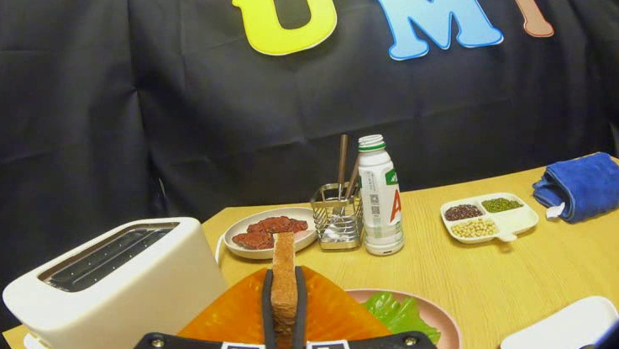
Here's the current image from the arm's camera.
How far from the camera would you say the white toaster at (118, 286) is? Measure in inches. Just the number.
5.2

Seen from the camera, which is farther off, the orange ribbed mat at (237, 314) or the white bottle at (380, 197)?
white bottle

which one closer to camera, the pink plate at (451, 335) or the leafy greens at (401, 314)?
pink plate

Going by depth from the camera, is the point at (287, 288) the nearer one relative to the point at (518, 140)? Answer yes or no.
Yes

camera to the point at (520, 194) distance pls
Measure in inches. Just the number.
17.1

